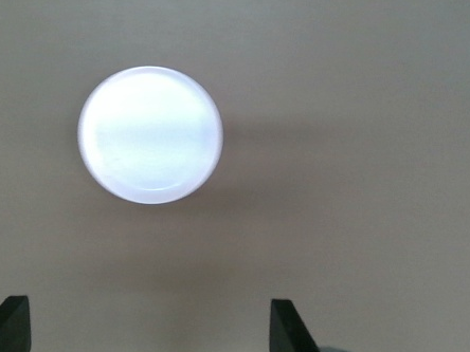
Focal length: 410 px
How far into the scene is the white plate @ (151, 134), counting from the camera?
I'd say 55.6 centimetres.
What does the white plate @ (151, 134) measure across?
Around 19.3 centimetres across.
